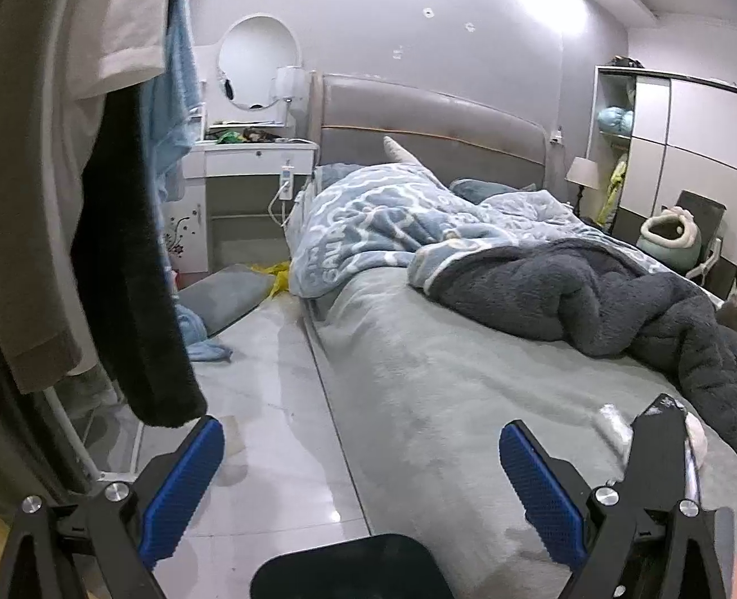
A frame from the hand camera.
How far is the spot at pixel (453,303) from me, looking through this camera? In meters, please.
Somewhere near 0.552m.
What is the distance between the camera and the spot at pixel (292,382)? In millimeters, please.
Close to 1008mm.
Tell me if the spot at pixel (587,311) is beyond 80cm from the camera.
no
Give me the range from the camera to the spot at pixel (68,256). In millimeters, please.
299mm or so.
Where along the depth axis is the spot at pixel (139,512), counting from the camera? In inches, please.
Looks like 2.2in.
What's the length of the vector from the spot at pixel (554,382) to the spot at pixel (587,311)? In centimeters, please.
Just about 14.9cm.
